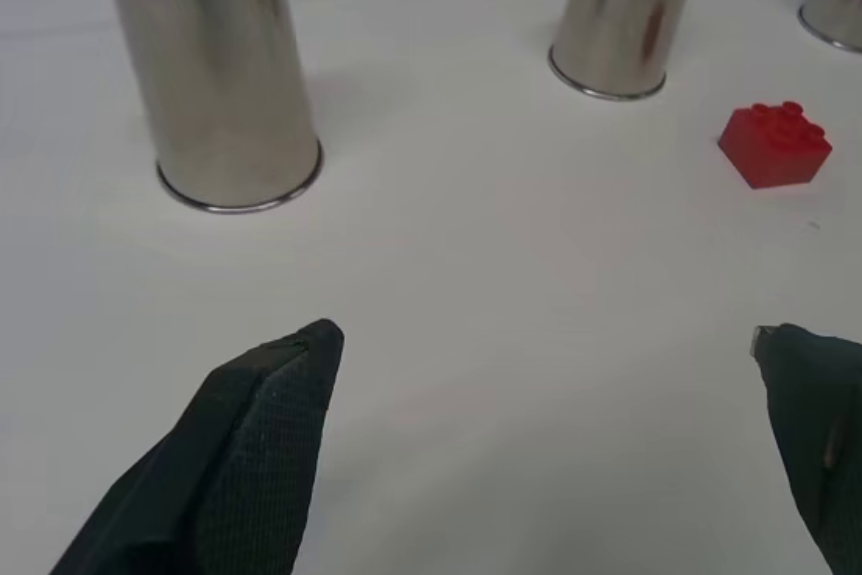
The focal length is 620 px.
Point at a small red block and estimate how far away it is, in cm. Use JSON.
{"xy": [777, 145], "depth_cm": 25.0}
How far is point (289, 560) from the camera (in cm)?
7.9
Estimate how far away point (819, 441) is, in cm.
8.0
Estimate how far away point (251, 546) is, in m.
0.068
